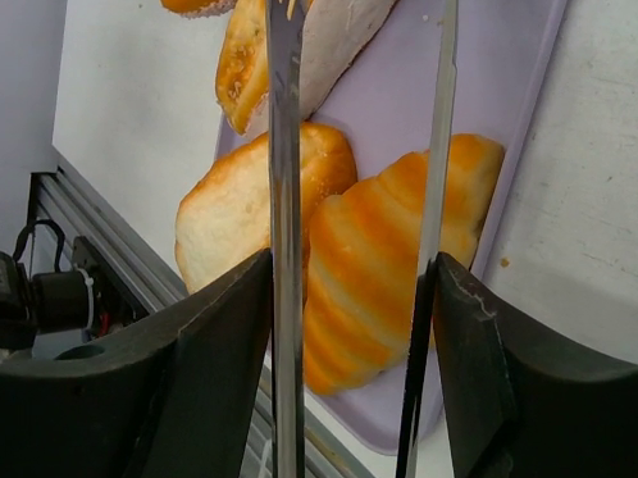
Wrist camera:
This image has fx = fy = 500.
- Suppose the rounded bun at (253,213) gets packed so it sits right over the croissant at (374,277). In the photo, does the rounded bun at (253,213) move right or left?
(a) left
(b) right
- b
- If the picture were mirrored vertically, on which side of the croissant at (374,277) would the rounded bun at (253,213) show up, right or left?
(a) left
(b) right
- a
